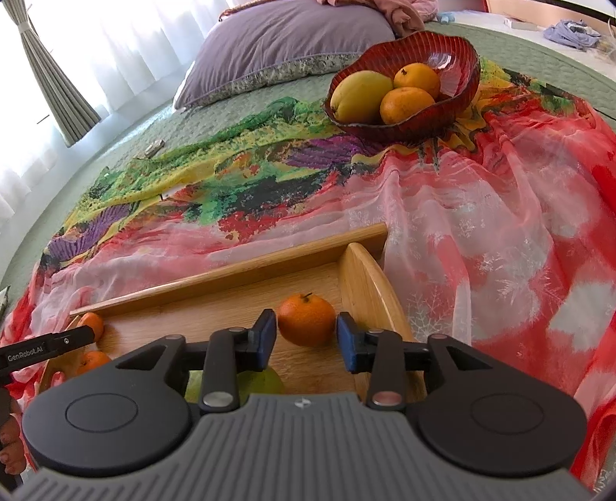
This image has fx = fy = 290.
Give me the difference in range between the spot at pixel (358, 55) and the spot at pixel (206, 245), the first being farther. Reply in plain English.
Estimated 0.23 m.

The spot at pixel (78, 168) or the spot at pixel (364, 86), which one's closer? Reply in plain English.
The spot at pixel (364, 86) is closest.

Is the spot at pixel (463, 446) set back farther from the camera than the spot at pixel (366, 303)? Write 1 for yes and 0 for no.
0

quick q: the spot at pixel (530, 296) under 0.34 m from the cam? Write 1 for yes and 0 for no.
1

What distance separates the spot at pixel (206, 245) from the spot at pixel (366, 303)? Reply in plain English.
Roughly 0.19 m.

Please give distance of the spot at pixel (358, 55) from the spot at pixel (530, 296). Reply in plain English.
Around 0.59 m.

